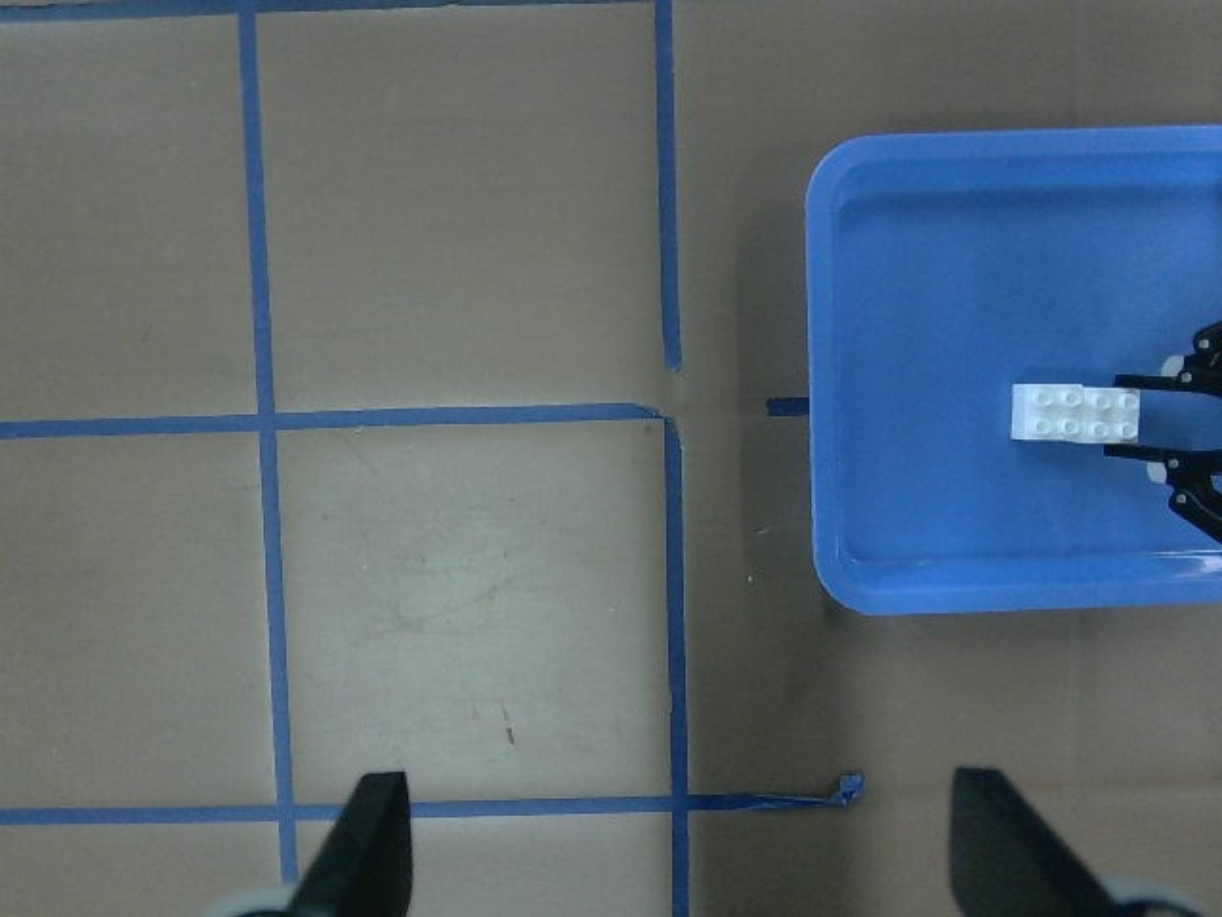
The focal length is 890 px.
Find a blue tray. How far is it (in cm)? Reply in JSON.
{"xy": [982, 262], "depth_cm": 51.8}
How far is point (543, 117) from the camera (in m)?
0.51
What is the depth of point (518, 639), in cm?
53.5
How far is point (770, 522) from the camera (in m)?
0.53
